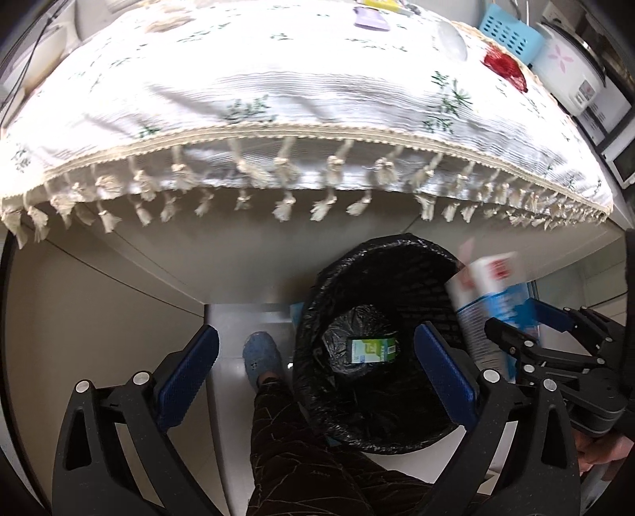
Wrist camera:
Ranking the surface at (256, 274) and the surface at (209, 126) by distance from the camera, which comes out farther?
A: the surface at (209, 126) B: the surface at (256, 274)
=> B: the surface at (256, 274)
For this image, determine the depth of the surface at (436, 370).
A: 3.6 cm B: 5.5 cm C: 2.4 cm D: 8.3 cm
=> D: 8.3 cm
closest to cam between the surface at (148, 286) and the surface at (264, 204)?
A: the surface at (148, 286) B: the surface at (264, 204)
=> B: the surface at (264, 204)
